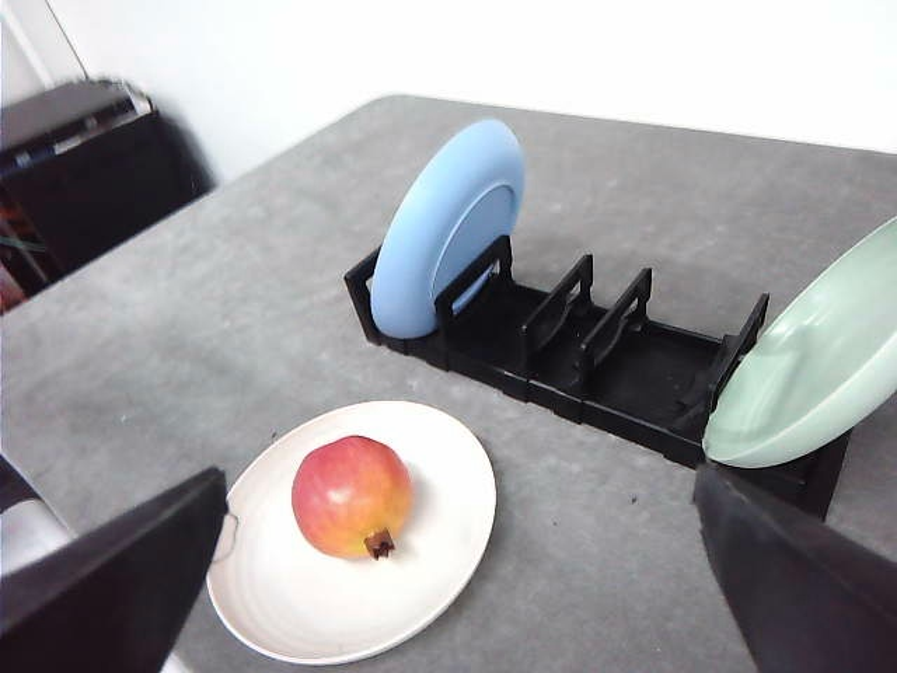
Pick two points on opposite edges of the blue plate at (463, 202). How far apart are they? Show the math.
True span ≈ 18.5 cm
Edges: (374, 319), (515, 138)
Apparent span = sqrt((515 - 374)^2 + (319 - 138)^2) = 229 px
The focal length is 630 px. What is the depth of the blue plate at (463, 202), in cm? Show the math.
Depth = focal length * true span / apparent span = 630 * 18.5 / 229 = 50.9 cm
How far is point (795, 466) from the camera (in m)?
0.389
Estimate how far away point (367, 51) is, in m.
1.098
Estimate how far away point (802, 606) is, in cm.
8.1
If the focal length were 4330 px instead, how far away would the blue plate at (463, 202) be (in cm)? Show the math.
Depth = focal length * true span / apparent span = 4330 * 18.5 / 229 = 349.8 cm
